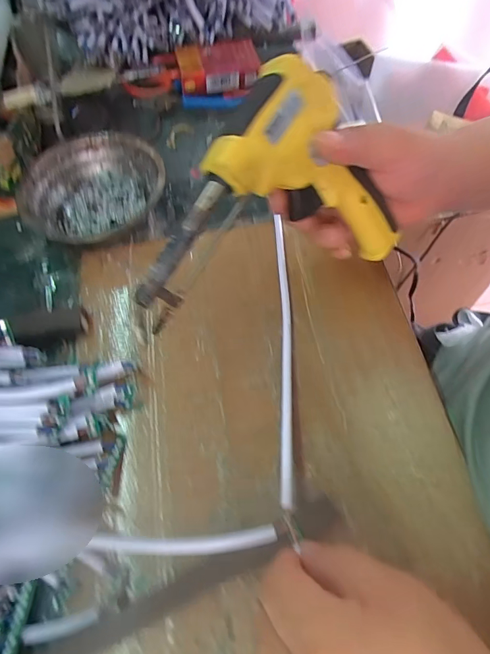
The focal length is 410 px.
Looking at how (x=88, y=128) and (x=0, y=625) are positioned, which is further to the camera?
(x=88, y=128)

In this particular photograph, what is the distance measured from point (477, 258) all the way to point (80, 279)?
80.2 centimetres

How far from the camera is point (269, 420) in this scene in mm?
286

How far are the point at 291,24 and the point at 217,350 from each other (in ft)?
1.406

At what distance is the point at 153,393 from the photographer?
300 millimetres

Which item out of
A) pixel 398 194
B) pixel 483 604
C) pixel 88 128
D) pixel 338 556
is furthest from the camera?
pixel 88 128

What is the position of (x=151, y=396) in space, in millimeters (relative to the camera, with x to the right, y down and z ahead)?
(-69, 51, 299)

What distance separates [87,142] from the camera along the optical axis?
388 millimetres

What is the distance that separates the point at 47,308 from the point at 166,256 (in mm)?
170

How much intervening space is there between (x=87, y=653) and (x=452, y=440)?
248mm

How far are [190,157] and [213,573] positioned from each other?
37.0 cm

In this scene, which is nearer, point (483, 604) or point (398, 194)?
point (483, 604)

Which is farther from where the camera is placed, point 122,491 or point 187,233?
point 122,491

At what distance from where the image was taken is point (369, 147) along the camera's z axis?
0.837ft

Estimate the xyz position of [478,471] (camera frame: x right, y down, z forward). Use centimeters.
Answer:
(14.8, 9.1, 25.7)

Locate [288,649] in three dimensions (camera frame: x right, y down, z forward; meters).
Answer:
(0.017, 0.126, 0.159)

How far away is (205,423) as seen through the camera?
28.6 centimetres

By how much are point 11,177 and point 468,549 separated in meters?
0.455

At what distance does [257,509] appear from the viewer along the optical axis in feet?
0.850

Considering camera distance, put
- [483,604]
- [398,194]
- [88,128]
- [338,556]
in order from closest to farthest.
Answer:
1. [338,556]
2. [483,604]
3. [398,194]
4. [88,128]

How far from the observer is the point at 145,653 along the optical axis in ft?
0.741

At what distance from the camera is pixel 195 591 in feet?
0.751

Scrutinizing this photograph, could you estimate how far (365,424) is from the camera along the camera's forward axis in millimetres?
282
